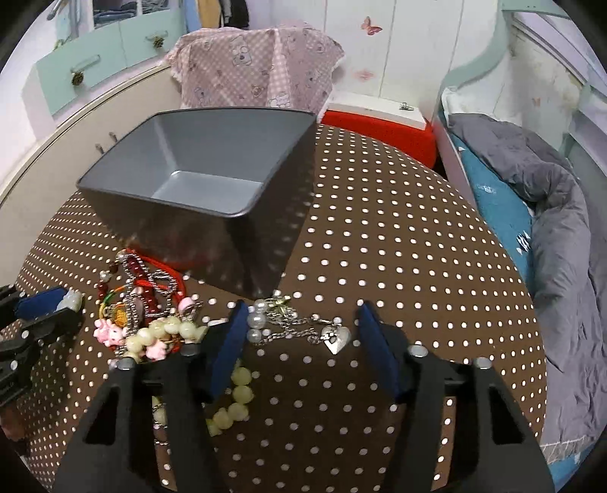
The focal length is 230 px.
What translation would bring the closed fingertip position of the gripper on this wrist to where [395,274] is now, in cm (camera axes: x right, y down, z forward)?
(5.6, -2.0, 0.7)

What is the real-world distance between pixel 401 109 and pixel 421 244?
4.397 ft

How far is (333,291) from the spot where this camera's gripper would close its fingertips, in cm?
2.0

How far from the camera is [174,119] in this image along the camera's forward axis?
14.7 centimetres

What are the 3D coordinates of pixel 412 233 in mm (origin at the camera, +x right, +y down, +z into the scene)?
(79, -10, 156)

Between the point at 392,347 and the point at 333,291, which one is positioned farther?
the point at 333,291

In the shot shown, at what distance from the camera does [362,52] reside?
3.318 feet

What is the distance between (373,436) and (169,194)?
22.6 cm

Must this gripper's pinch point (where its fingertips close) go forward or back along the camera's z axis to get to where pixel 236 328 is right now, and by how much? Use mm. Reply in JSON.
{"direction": "back", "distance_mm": 37}

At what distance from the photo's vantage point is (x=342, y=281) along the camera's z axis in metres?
0.135

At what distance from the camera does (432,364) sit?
0.063 meters

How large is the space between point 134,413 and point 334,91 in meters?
1.603

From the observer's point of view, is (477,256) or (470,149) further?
(470,149)

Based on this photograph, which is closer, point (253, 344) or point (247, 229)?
point (247, 229)

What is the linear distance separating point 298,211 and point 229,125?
0.082 m

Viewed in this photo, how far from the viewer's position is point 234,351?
0.087 meters

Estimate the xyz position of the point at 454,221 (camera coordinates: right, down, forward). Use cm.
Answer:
(12.5, -2.1, 16.4)

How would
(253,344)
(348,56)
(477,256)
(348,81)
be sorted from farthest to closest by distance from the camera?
(348,81), (348,56), (477,256), (253,344)

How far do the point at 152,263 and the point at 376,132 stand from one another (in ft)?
4.153

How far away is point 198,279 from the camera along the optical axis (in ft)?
0.434

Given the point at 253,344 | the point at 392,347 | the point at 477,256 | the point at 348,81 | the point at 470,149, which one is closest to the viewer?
the point at 392,347

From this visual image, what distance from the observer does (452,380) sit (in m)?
0.058

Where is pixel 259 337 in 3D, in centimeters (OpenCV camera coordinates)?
(-2.2, 4.6, 11.3)

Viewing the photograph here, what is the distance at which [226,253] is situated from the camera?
9.5 centimetres

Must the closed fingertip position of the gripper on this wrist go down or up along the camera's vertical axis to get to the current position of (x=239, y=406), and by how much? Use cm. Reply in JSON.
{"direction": "down", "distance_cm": 4.0}

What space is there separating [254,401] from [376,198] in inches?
6.35

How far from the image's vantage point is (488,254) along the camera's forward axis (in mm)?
146
